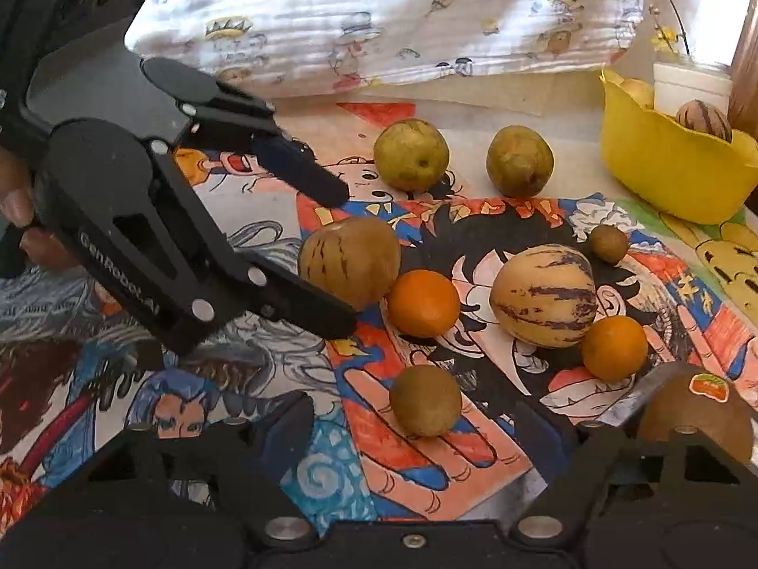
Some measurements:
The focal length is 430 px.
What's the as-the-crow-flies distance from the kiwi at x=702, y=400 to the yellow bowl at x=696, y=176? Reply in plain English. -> The Euclidean distance from the kiwi at x=702, y=400 to the yellow bowl at x=696, y=176 measures 26.2 cm.
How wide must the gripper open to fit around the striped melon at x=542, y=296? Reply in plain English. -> From the image, the width of the striped melon at x=542, y=296 is estimated at 5.0 cm.
